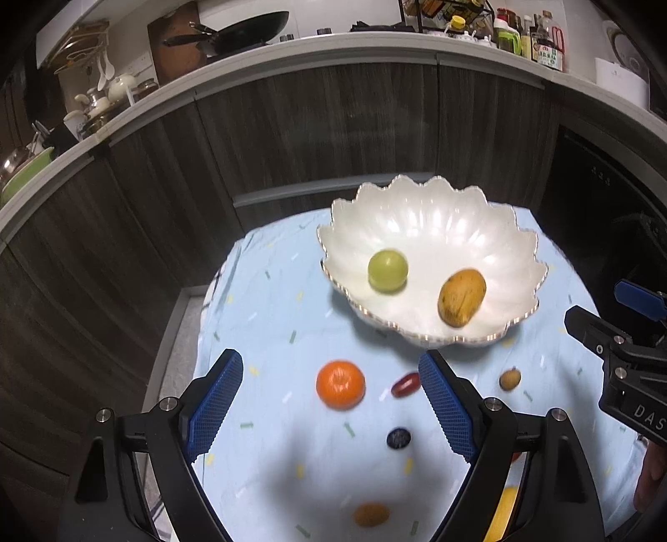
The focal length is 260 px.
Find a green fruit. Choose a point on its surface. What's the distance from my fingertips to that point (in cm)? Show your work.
Where the fingertips would meet: at (330, 350), depth ≈ 13.1 cm
Green fruit: at (387, 266), depth ≈ 28.3 cm
Forward = object depth − fingertip depth = 28.3 − 13.1 = 15.2 cm
Right of the fingertips ≈ 6.5 cm
Down from the fingertips ≈ -5.5 cm
Total distance = √(forward² + right² + down²) = √(15.2² + 6.5² + (-5.5)²) = 17.4 cm
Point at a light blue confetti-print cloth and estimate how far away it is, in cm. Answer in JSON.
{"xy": [288, 469], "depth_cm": 18.6}
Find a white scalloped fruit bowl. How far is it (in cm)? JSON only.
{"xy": [445, 230], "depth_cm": 36.0}
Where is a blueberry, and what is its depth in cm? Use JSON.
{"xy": [399, 437], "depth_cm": 18.7}
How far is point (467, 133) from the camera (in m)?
0.520
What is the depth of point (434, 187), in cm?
35.9
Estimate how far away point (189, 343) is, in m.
0.870
